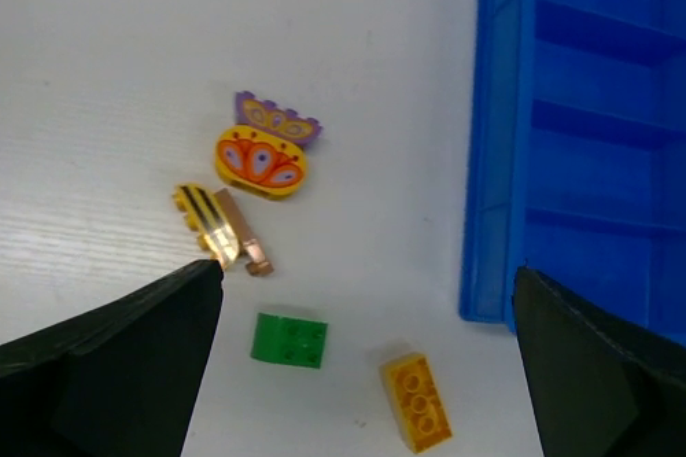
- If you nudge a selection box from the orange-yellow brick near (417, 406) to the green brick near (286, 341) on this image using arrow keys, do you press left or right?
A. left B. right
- A.
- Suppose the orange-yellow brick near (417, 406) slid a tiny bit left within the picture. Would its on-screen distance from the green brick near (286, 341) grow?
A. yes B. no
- B.
